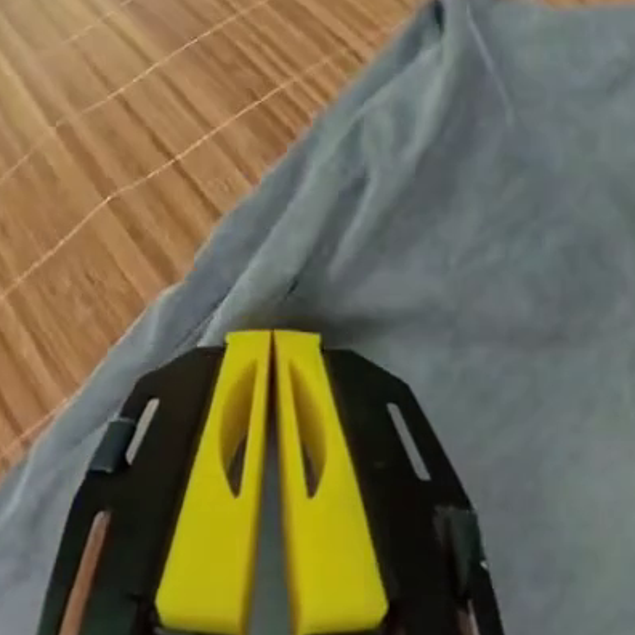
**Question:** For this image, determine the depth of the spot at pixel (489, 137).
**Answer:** approximately 26.2 centimetres

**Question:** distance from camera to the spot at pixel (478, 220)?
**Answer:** approximately 25.1 centimetres

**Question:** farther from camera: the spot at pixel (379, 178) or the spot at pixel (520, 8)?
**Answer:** the spot at pixel (520, 8)

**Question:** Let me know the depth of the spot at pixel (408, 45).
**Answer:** approximately 27.0 centimetres

